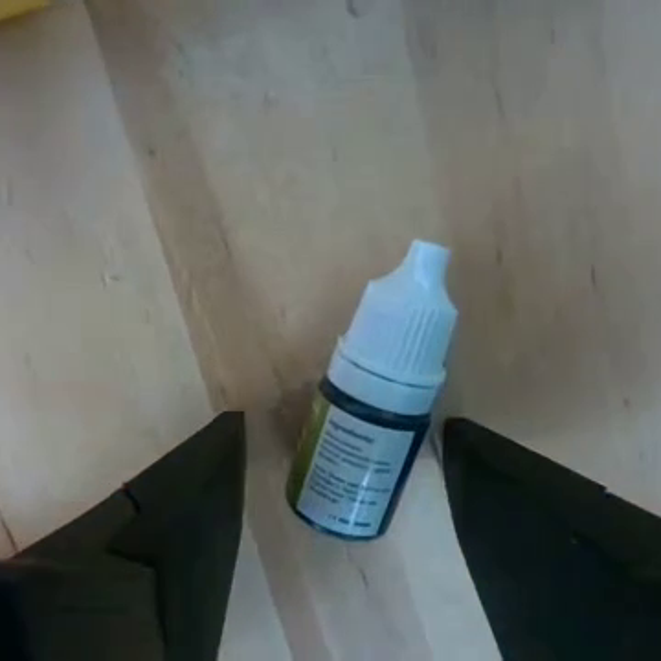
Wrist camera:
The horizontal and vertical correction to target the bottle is one millimetre right and twelve millimetres up.
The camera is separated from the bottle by eighty-nine millimetres.
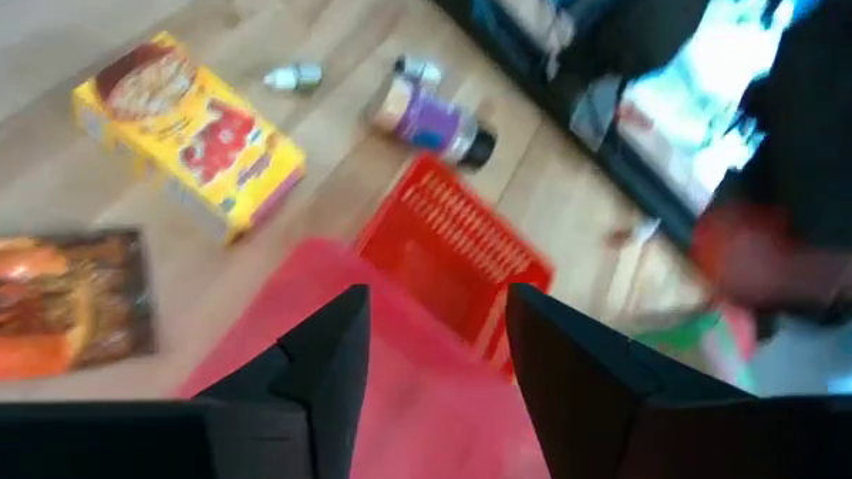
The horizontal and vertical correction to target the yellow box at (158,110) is one hundred fifty-nine millimetres left and twenty-five millimetres up.
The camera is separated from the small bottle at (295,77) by three hundred sixty-nine millimetres.
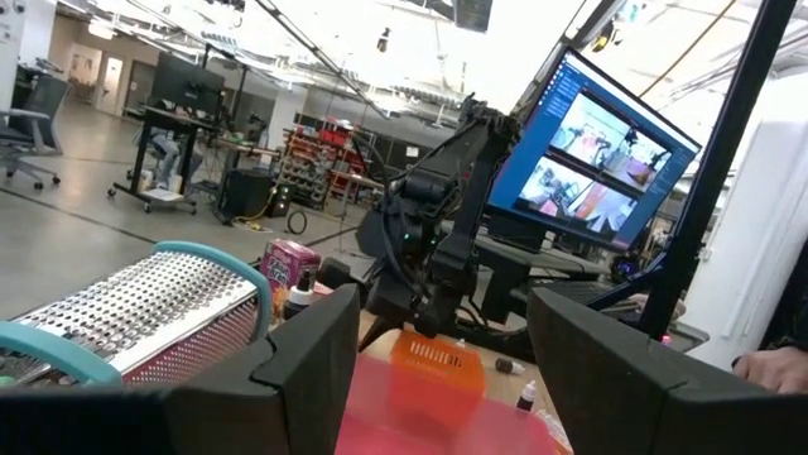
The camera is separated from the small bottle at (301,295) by four hundred ninety-six millimetres.
